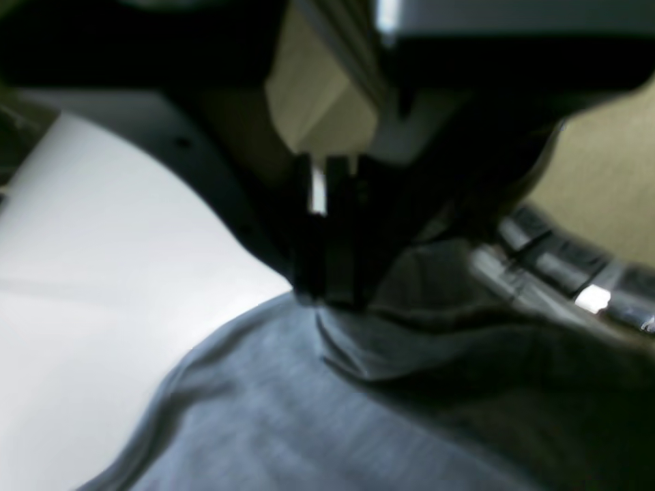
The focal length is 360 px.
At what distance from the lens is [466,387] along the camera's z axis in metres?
0.163

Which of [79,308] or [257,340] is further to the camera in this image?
[79,308]

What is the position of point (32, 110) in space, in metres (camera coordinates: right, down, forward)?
(-1.603, -0.732, 2.009)

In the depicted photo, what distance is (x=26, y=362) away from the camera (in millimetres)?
444

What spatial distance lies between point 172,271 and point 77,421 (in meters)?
0.164

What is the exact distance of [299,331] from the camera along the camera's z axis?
0.228 meters

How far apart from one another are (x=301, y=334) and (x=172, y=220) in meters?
0.218

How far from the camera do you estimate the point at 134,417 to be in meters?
0.297

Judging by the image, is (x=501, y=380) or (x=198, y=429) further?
(x=198, y=429)

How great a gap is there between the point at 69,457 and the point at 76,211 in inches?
13.12

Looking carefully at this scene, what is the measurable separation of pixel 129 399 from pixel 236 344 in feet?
0.427

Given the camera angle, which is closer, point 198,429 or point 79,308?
point 198,429

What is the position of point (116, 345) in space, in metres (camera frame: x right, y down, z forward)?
(-0.199, 0.094, 0.348)

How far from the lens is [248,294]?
0.891 ft

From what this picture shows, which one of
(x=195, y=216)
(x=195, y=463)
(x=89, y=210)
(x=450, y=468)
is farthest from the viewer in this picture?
(x=89, y=210)

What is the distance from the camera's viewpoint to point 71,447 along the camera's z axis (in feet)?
1.098

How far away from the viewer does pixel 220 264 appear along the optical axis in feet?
0.994

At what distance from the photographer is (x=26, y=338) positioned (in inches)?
18.44

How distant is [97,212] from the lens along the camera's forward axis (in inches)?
19.02

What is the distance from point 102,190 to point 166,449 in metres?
0.378

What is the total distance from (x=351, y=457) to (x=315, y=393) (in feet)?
0.120

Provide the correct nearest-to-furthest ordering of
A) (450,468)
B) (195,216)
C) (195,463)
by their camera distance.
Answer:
(450,468) → (195,463) → (195,216)

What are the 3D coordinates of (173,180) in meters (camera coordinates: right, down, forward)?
(-0.167, -0.071, 0.398)
